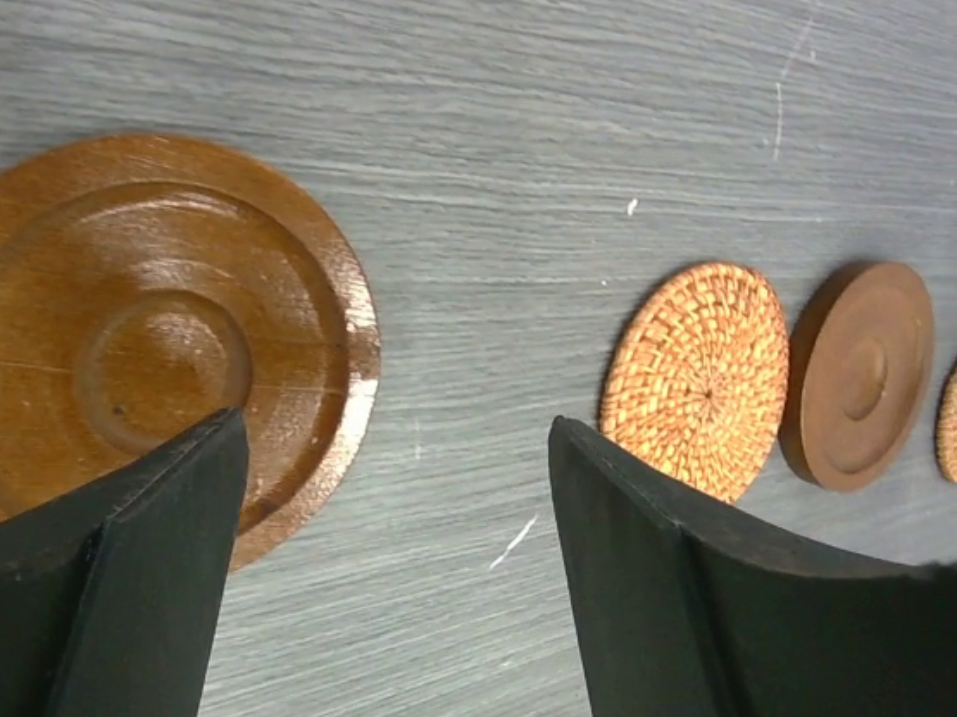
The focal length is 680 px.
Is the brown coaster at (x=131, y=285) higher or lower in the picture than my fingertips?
Higher
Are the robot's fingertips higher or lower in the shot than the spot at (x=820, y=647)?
Higher
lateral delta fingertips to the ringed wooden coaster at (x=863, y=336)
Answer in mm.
Right 211 mm
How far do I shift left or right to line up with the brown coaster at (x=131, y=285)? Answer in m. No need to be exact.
Left 0.06 m
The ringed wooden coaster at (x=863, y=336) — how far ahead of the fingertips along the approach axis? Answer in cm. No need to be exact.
About 12 cm
